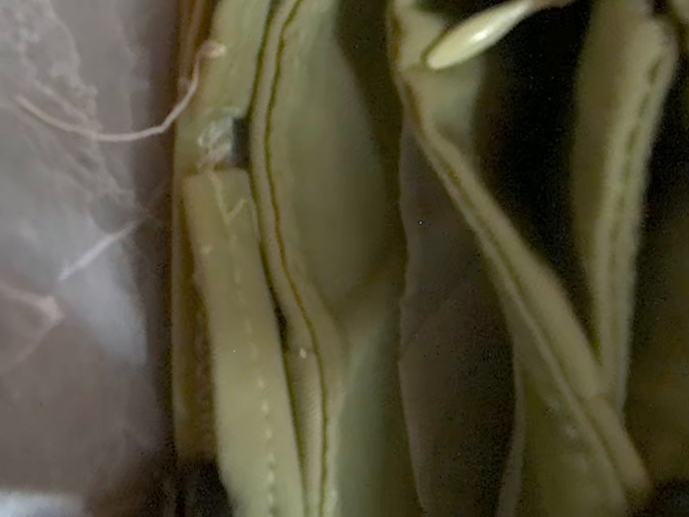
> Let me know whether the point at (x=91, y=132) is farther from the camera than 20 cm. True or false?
False
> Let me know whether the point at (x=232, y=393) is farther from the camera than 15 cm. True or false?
False
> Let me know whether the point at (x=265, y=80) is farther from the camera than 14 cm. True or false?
False
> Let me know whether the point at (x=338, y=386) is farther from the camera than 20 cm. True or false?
False
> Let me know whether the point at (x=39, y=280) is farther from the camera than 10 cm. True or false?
False
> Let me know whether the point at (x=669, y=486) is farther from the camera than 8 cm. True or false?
True
